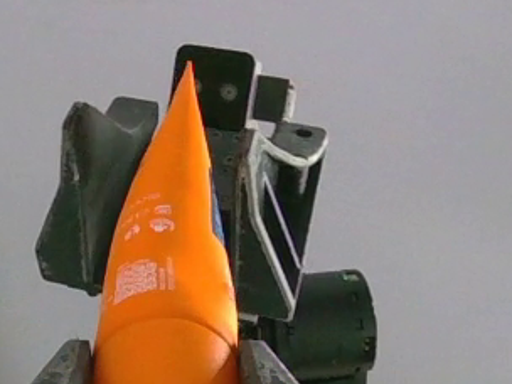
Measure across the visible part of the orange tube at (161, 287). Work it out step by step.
True size ≈ 2.7 cm
Edges: (103, 287), (231, 287)
Size in the image = 231 − 103 = 128 px
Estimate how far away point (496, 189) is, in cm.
77.4
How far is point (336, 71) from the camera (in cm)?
78.5
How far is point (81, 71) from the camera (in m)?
0.819
